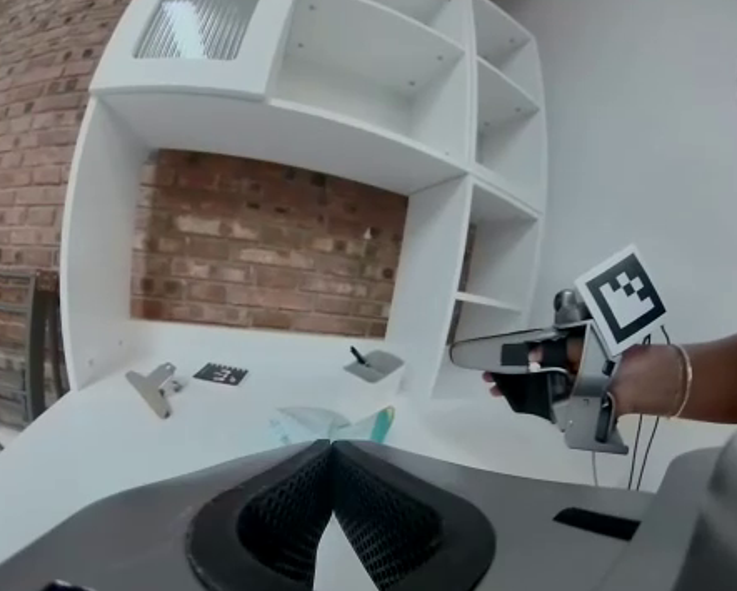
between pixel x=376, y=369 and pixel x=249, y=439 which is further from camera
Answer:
pixel x=376, y=369
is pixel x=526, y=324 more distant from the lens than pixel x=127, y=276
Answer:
yes
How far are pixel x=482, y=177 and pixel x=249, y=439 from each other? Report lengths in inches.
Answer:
26.0 inches
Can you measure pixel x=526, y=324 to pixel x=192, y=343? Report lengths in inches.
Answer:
34.3 inches
